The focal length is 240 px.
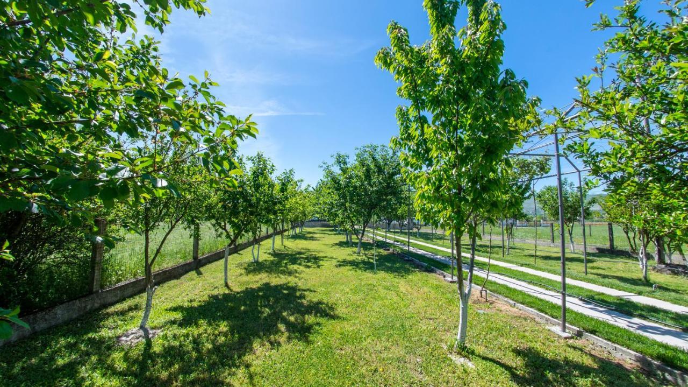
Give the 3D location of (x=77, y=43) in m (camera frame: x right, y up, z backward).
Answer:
(-2.50, 1.40, -2.29)

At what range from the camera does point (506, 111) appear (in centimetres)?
370

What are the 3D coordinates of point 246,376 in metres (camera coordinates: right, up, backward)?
(-1.60, -3.00, -4.01)

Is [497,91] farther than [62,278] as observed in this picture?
No

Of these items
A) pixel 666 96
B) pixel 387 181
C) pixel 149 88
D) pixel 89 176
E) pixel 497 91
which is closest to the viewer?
pixel 89 176

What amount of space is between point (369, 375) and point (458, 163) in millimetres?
3848

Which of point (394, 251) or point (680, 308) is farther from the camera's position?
point (394, 251)

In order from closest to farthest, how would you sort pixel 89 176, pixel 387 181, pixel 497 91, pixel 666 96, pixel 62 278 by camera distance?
1. pixel 89 176
2. pixel 666 96
3. pixel 497 91
4. pixel 62 278
5. pixel 387 181

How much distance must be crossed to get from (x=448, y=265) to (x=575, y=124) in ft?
35.7

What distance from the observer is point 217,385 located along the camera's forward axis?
3795 mm

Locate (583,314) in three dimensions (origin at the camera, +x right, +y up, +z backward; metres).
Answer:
(6.06, -3.04, -6.16)

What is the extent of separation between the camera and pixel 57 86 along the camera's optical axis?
1817 mm

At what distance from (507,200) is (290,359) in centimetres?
515

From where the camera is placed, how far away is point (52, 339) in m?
4.93

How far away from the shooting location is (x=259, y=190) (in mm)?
10242

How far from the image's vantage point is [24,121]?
1.93 metres

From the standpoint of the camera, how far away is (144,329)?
214 inches

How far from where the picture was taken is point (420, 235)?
34250 mm

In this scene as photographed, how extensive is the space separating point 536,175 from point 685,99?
15.3 meters

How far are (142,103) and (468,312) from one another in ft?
25.6

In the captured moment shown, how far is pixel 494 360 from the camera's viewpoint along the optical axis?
4348mm

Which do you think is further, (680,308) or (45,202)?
(680,308)

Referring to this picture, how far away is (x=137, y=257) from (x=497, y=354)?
36.5 ft
